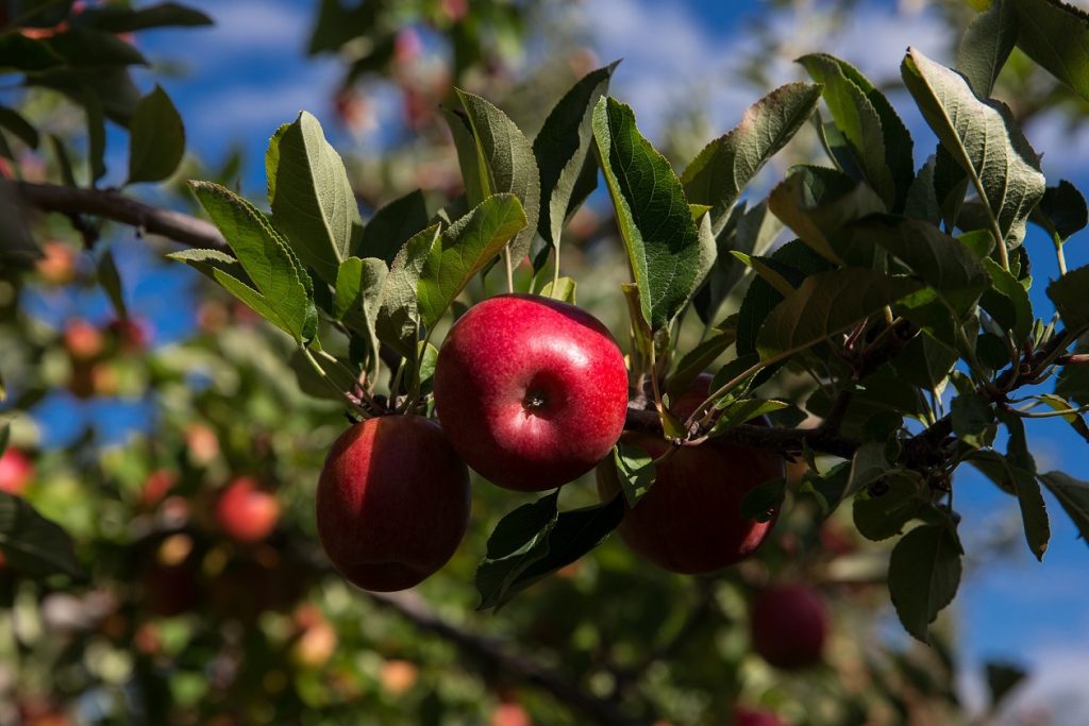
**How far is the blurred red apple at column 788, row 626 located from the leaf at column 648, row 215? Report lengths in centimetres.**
About 75.3cm, straight-line.

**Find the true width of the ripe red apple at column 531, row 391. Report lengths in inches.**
I'd say 2.9in.

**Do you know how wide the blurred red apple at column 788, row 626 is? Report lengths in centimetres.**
7.1cm or so.

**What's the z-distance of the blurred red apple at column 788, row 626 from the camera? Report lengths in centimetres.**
Approximately 128.2cm.

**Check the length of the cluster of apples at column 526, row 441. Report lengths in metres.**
Maybe 0.174m.

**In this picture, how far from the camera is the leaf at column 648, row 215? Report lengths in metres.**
Approximately 0.599m.

